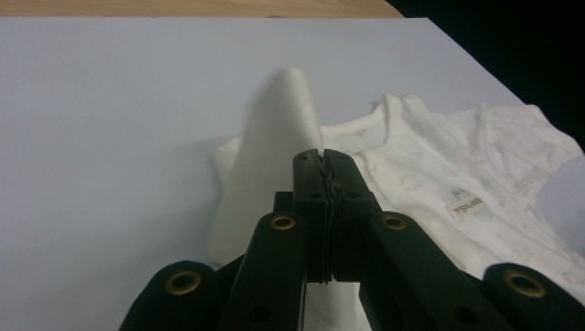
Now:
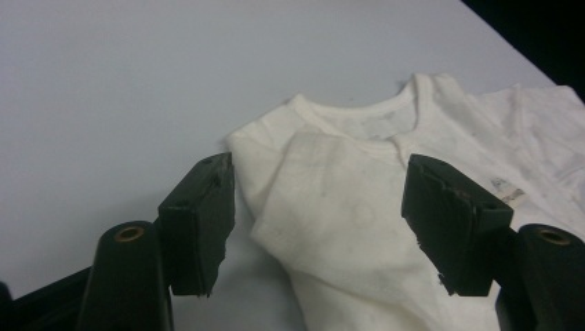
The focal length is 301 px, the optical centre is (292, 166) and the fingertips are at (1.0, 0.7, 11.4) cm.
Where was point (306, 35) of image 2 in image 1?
[290, 60]
